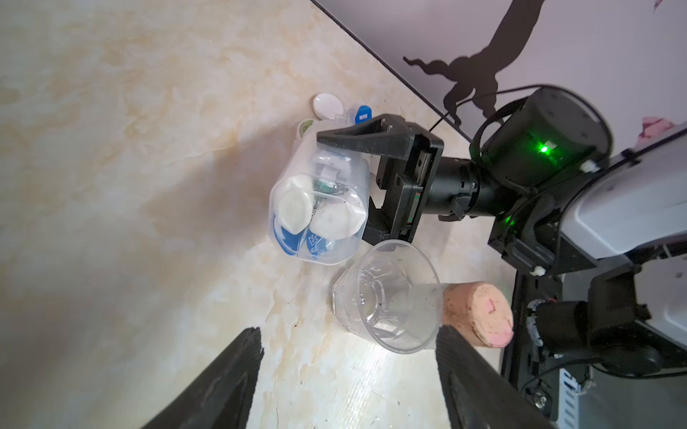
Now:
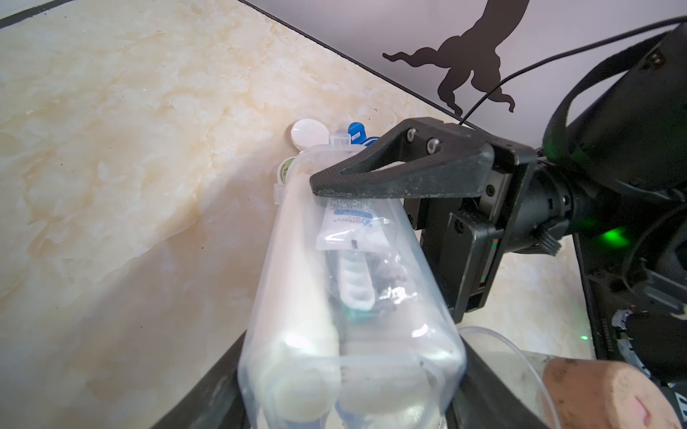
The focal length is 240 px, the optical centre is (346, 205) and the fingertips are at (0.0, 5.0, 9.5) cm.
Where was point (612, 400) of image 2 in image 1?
[473, 294]
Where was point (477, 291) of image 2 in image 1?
[406, 227]
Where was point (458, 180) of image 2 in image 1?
[394, 147]
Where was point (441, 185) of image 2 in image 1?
[385, 149]
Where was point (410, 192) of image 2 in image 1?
[369, 149]
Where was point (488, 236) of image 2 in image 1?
[412, 188]
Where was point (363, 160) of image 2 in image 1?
[351, 129]
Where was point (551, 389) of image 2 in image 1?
[446, 295]
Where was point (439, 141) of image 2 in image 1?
[392, 126]
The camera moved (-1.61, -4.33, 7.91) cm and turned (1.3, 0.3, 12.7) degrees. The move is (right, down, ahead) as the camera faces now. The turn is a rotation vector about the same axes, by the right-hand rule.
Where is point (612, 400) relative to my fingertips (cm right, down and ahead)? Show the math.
Match in image 1: (473, 294)
Lens distortion: small
With the camera's turn undone = (473, 294) rotated by (-1.3, -0.3, -12.7) degrees = (489, 270)
Disparity in y = 270 - 400 = -130 px
Pixels from centre = 270 - 205 = 65 px
Depth = (focal length * move down - pixels from centre * move ahead) / disparity = (240 * (-4.33) - 65 * 7.91) / (-130) = (-1039.2 - 514.15) / (-130) = -1553.35 / (-130) = 11.9 cm
Right of the camera: about 13.2 cm
Down from the camera: about 9.1 cm
Offset = (right, down, depth) - fingertips = (13.2, 9.1, 11.9) - (0.0, 5.0, 9.5) = (13.2, 4.1, 2.4) cm
Between the fingers? no
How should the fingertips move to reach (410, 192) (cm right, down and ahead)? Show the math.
Match in image 1: (369, 149)
Lens distortion: small, but non-square pixels can throw off triangulation
Depth by eye: about 11.4 cm
Right of the camera = (x - centre x) * depth / focal length = (410 - 346) * 11.4 / 240 = 3.0 cm
Down from the camera = (y - centre y) * depth / focal length = (192 - 205) * 11.4 / 240 = -0.6 cm
Offset = (right, down, depth) - fingertips = (3.0, -0.6, 11.4) - (0.0, 5.0, 9.5) = (3.0, -5.6, 1.9) cm
Between the fingers? no
